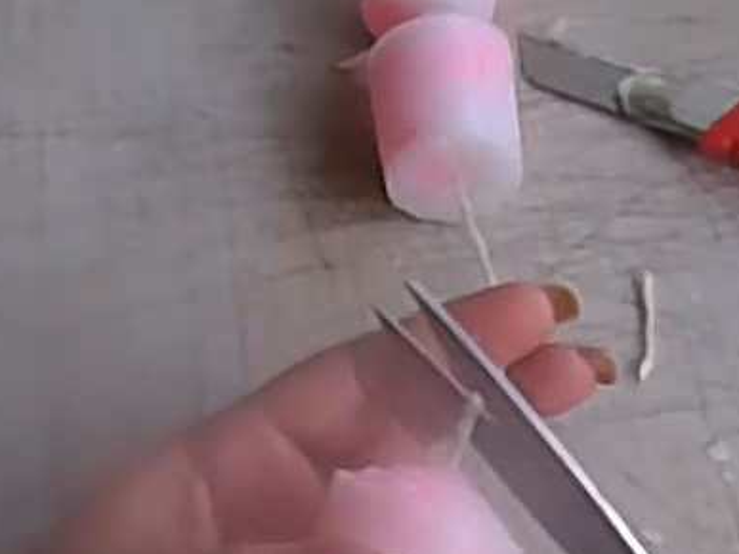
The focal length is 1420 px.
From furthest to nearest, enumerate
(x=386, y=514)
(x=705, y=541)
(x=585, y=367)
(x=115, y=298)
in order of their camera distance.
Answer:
(x=115, y=298) > (x=705, y=541) > (x=585, y=367) > (x=386, y=514)

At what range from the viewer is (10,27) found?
0.41 metres

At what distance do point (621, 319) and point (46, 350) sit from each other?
5.61 inches

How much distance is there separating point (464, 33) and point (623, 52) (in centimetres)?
6.1

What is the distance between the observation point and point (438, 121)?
1.125 ft

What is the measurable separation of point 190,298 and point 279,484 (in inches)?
3.57

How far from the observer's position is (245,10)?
16.16 inches

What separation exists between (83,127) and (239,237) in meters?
0.06

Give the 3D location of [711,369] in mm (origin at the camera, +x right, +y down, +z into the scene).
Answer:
(84, 23, 346)

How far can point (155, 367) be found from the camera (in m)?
0.35

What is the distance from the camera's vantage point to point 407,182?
0.35 meters

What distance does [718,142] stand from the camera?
0.36 m

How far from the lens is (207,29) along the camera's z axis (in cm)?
40.8

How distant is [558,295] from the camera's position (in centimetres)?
28.5

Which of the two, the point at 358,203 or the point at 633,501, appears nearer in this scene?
the point at 633,501

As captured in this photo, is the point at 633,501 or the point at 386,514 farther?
the point at 633,501

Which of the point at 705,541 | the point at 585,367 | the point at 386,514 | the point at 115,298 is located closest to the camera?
the point at 386,514

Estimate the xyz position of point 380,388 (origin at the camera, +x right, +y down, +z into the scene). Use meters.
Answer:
(0.002, 0.023, 0.289)

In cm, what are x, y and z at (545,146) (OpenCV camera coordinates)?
(4.7, -3.5, 37.9)

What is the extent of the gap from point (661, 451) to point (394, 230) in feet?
0.29

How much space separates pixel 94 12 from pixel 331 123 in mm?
82

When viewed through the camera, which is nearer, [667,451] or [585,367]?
[585,367]

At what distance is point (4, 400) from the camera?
0.35 meters
